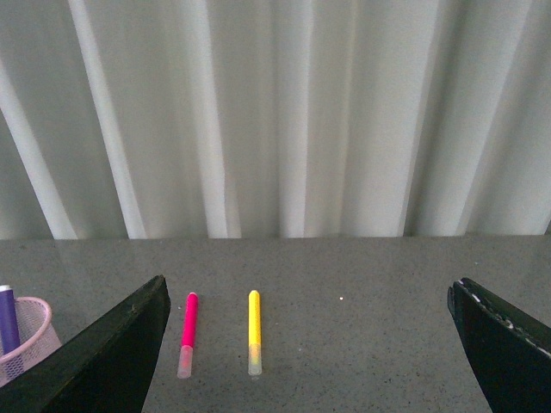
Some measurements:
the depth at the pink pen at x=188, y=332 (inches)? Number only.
17.2
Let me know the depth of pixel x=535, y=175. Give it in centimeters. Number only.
60.2
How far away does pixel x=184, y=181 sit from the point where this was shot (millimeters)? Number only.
657
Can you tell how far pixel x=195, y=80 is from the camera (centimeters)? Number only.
52.1
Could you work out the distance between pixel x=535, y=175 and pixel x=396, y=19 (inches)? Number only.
14.8
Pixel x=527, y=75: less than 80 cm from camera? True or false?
True
